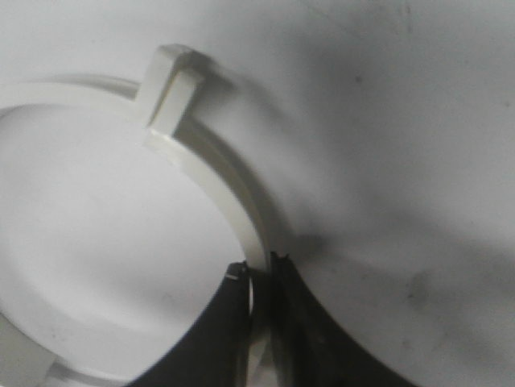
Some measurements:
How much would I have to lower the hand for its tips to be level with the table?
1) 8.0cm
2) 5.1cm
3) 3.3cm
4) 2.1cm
4)
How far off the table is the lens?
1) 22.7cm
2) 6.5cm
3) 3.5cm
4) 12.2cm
4)
